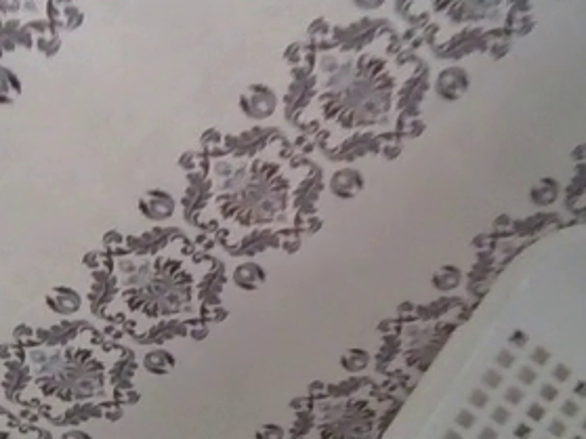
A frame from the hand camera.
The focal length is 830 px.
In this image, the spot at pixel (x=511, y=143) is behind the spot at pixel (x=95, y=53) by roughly 6 centimetres.
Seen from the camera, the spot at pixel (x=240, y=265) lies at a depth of 36 centimetres.
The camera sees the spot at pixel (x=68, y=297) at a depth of 35 centimetres.
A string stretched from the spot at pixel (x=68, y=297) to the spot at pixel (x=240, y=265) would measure 8 centimetres.
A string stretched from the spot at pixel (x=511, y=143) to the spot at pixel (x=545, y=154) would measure 2 centimetres.
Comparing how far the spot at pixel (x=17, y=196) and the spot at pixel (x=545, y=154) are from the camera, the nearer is the spot at pixel (x=17, y=196).
